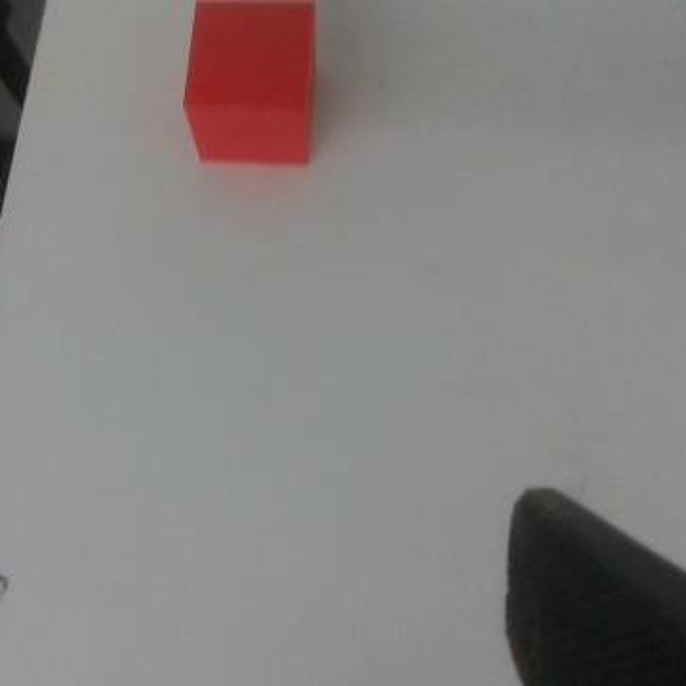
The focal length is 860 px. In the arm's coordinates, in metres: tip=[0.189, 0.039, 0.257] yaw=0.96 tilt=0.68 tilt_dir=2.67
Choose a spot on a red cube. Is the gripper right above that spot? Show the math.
Red cube: at (252, 80)
Going straight down, the gripper lands at: (319, 581)
Error right in the image ≈ -0.012 m
Error up in the image ≈ 0.191 m
Image right, in the arm's axes = (cos(yaw), sin(yaw)) = (cos(0.96), sin(0.96)) = (0.574, 0.819)
Image up, in the arm's axes = (-sin(yaw), cos(yaw)) = (-0.819, 0.574)
Move = error right × image right + error up × image up = -0.012 × (0.574, 0.819) + 0.191 × (-0.819, 0.574) = (-0.163, 0.100) m
New position = tip + move = (0.189, 0.039) + (-0.163, 0.100) = (0.026, 0.139) m
Length of the move = √((-0.163)² + 0.100²) = 0.191 m
Lined up (within 0.02 m)? 0.191 ≥ 0.02, so no
